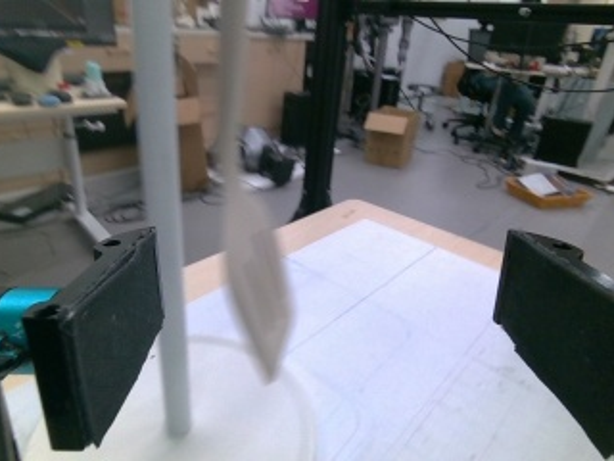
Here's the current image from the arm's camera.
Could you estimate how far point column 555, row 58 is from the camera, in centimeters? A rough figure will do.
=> It's 345 cm away.
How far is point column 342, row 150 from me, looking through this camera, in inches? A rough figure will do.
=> Close to 130 in.
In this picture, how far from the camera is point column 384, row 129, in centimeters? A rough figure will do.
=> 289 cm.
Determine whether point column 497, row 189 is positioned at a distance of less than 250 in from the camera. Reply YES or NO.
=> YES
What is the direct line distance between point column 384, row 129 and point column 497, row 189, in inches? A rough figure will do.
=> Looks like 33 in.
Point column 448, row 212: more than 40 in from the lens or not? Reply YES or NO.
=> YES
